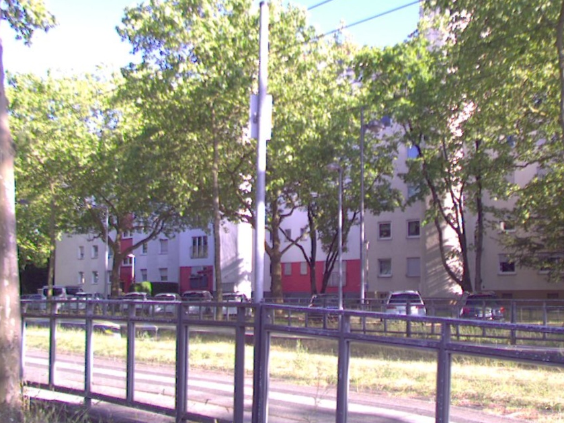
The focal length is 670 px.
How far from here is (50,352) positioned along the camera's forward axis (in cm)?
646

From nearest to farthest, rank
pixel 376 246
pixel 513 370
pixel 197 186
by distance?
1. pixel 513 370
2. pixel 197 186
3. pixel 376 246

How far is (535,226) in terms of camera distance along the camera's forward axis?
39922 mm

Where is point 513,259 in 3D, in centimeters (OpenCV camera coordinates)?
(1478, 295, 4182)

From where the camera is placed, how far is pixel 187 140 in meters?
30.3

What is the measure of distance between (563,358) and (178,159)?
2051 cm

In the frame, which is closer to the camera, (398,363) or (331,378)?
(331,378)

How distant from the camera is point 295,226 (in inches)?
2212

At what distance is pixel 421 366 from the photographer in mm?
12393

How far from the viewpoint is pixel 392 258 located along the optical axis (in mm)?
49739

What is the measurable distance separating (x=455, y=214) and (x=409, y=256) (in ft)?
40.8

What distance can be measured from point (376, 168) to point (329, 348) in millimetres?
27678

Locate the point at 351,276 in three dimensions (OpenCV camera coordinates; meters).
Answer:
(5.53, 4.89, 51.97)

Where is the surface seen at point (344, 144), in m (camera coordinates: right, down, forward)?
(2.57, -2.63, 27.45)

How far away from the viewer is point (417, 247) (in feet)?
159

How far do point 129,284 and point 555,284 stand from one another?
42.4 metres

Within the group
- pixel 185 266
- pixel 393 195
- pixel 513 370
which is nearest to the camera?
pixel 513 370

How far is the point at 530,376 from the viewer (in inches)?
411

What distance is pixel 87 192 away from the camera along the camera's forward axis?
39336 millimetres

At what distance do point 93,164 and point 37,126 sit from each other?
327cm

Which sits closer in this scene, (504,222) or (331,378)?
(331,378)

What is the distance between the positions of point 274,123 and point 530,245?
3540 centimetres
